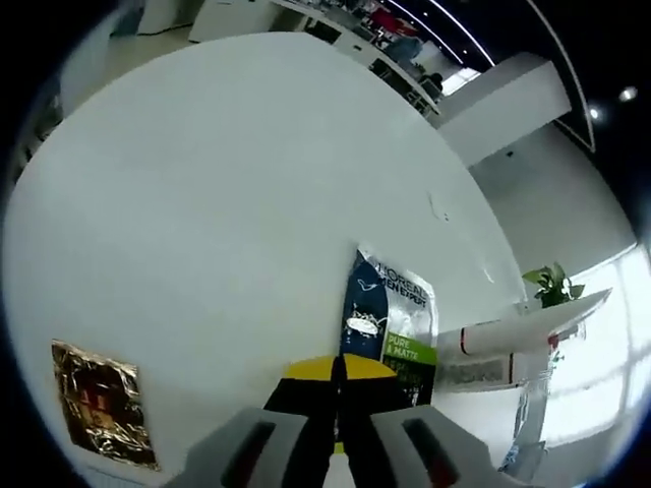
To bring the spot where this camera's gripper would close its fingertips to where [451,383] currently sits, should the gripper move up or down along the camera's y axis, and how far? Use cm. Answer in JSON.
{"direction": "down", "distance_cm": 7.1}

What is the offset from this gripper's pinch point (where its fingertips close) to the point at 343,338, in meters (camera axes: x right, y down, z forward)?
(0.008, 0.003, 0.011)

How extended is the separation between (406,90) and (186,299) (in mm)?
3183

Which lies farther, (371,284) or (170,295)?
(371,284)

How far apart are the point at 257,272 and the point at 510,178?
333.1cm

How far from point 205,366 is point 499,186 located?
334.5 cm

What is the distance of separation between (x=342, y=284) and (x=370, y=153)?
0.616ft

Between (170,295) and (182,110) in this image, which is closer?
(170,295)

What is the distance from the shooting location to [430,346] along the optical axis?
0.178 meters

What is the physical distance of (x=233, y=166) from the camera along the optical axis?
0.133 metres

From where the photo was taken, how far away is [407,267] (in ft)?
0.684

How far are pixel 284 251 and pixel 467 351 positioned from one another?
0.569 ft

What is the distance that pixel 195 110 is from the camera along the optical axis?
12.4cm

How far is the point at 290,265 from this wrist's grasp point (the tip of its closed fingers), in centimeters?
5.3

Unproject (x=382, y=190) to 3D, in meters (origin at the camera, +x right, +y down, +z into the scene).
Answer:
(0.055, -0.077, 0.234)

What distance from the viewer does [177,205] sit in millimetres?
101

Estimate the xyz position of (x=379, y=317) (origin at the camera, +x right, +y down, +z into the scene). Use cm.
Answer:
(3.4, 4.6, 15.6)

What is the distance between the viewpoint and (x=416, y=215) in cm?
26.4

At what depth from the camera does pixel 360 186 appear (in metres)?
0.211

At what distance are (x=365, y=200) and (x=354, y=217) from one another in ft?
0.100

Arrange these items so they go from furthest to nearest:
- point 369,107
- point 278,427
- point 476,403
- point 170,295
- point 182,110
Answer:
point 369,107, point 476,403, point 182,110, point 170,295, point 278,427

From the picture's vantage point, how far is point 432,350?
17.6 centimetres

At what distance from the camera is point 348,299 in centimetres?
14.9

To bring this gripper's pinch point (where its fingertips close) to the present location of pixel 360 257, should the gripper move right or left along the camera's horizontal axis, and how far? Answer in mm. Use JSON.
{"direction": "right", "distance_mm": 23}

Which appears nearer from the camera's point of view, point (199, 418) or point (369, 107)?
point (199, 418)

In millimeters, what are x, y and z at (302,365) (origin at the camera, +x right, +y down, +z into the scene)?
(-16, 53, 96)

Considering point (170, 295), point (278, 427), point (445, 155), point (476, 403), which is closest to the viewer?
point (278, 427)
